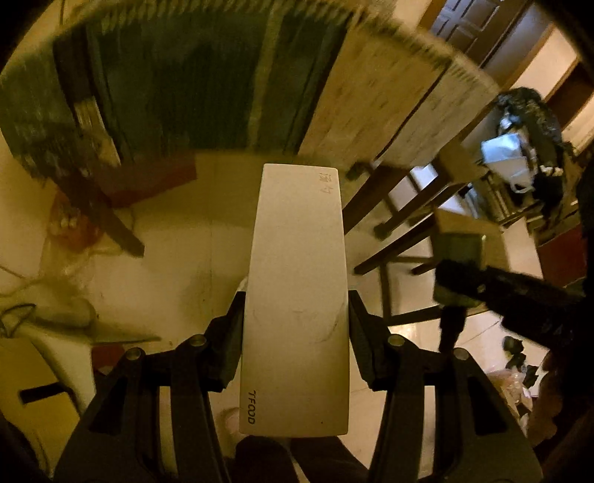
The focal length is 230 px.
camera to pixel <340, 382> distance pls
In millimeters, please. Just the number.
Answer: 83
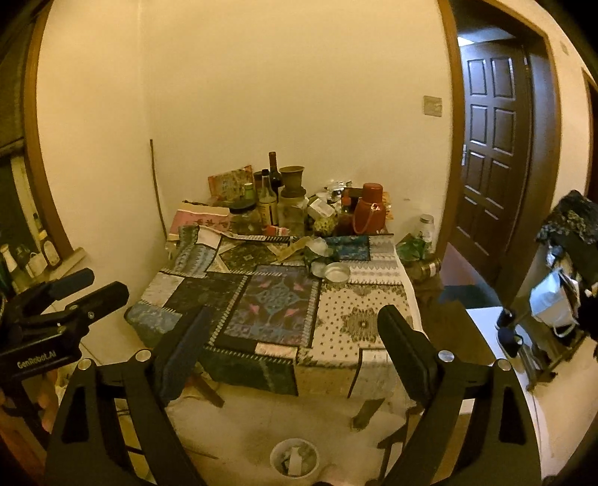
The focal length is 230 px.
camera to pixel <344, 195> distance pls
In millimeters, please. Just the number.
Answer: 705
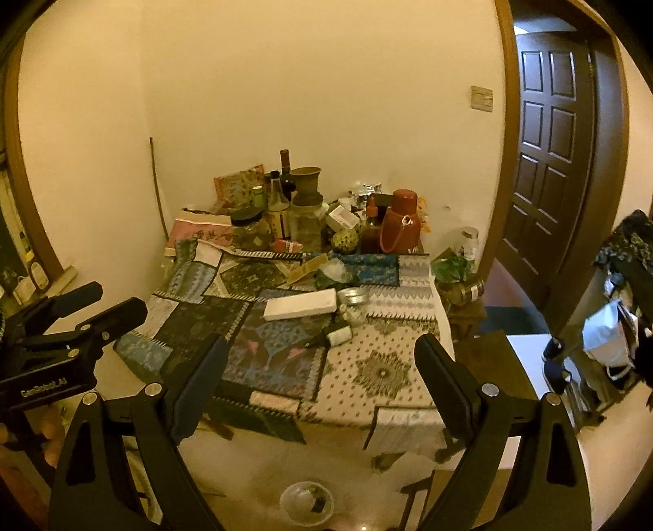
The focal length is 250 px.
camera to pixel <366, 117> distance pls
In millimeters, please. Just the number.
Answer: 711
